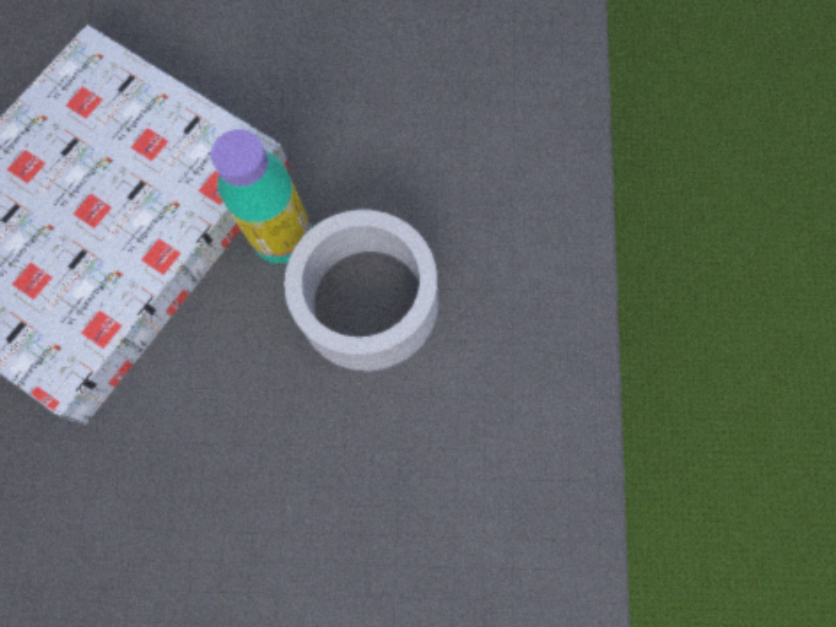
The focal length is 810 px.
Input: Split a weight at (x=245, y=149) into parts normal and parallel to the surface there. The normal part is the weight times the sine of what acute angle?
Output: 90°
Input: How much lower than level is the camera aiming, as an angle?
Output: 73°
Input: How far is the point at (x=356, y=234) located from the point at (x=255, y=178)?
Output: 96 mm
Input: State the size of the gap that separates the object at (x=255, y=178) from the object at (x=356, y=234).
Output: 11 mm
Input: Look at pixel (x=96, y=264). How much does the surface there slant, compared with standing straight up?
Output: 90°
